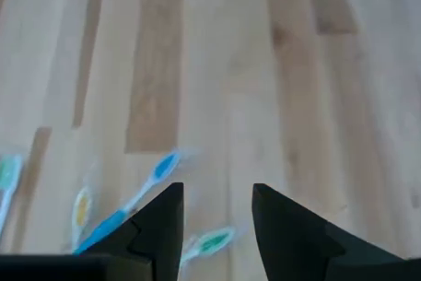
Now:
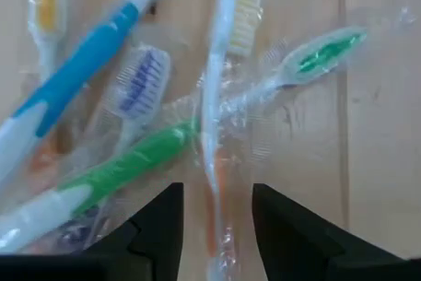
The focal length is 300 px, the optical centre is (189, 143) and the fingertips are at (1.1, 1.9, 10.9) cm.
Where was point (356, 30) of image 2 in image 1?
[231, 229]
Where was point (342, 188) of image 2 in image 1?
out of view
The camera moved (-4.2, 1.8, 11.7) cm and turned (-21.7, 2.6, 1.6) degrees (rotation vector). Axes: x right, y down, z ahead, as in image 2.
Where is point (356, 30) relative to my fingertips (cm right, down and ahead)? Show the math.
In image 1: (231, 229)
Lens distortion: small
Without the rotation = (231, 229) rotated by (21.7, -2.6, -1.6) degrees = (217, 112)
Shift in x = 217 − 356 = -139 px
Pixels from centre = 217 − 189 = 28 px
Depth = (focal length × move right − pixels from centre × move ahead) / shift = (300 × (-4.2) − 28 × 11.7) / (-139) = (-1260 − 327.6) / (-139) = -1587.6 / (-139) = 11.4 cm
Right of the camera = (x − centre x) × depth / focal length = (356 − 189) × 11.4 / 300 = 6.3 cm
Down from the camera = (y − centre y) × depth / focal length = (30 − 143) × 11.4 / 300 = -4.3 cm
Offset = (right, down, depth) − fingertips = (6.3, -4.3, 11.4) − (1.1, 1.9, 10.9) = (5.2, -6.2, 0.5) cm
Between the fingers? no
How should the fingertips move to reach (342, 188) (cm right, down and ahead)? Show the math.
In image 1: out of view, so can't triangulate
Depth ≈ 11.9 cm
Right of the camera = (x − centre x) × depth / focal length = (342 − 189) × 11.9 / 300 = 6.1 cm
Down from the camera = (y − centre y) × depth / focal length = (188 − 143) × 11.9 / 300 = 1.8 cm
Offset = (right, down, depth) − fingertips = (6.1, 1.8, 11.9) − (1.1, 1.9, 10.9) = (5.0, -0.1, 1.0) cm
Between the fingers? no
